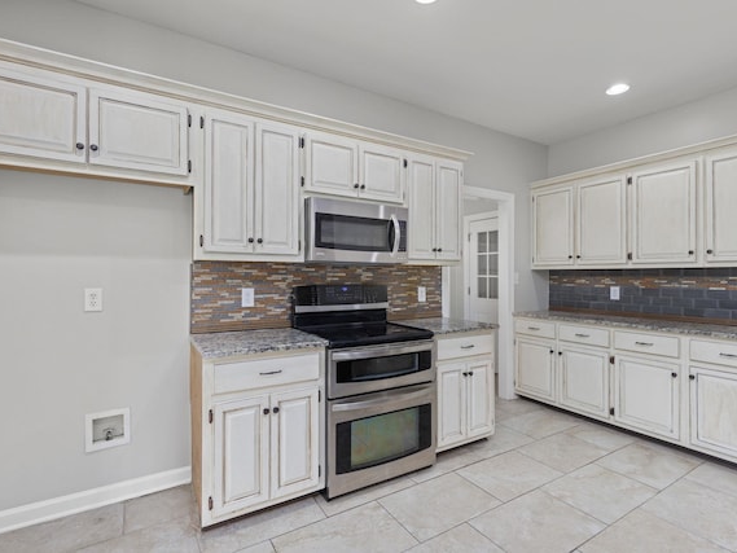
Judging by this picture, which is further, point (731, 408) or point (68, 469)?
point (731, 408)

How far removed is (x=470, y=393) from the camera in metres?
2.87

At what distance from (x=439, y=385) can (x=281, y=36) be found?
2.50m

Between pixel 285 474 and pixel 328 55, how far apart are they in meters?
2.63

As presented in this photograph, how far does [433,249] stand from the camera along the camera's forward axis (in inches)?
118

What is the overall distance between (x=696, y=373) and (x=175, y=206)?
369 cm

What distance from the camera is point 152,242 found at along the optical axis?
91.9 inches

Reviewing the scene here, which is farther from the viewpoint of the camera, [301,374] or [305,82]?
[305,82]

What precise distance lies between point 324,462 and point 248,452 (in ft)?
1.48

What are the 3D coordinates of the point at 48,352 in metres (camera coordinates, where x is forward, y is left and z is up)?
(2.07, 1.71, -0.41)

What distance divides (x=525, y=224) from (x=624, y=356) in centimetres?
163

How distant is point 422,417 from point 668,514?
1.40m

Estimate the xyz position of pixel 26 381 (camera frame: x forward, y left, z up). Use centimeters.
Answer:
(203, 179, -55)

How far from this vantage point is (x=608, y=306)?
3848 millimetres

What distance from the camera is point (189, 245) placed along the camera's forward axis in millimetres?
2438

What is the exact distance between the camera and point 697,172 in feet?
9.78

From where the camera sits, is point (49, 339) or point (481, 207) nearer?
point (49, 339)

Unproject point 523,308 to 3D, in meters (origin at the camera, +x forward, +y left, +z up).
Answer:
(4.18, -1.66, -0.35)

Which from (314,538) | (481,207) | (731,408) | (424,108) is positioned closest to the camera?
(314,538)

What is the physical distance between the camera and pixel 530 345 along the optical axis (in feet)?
12.8

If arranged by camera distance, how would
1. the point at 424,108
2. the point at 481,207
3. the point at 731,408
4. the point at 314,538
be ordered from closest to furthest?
the point at 314,538 → the point at 731,408 → the point at 424,108 → the point at 481,207

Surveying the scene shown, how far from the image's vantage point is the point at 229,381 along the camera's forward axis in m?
1.97

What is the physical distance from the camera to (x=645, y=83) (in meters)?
3.01
